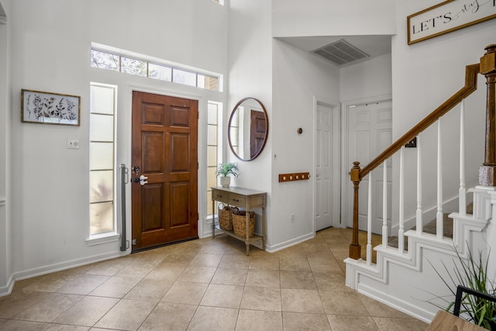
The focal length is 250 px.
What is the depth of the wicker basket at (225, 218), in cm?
349.4
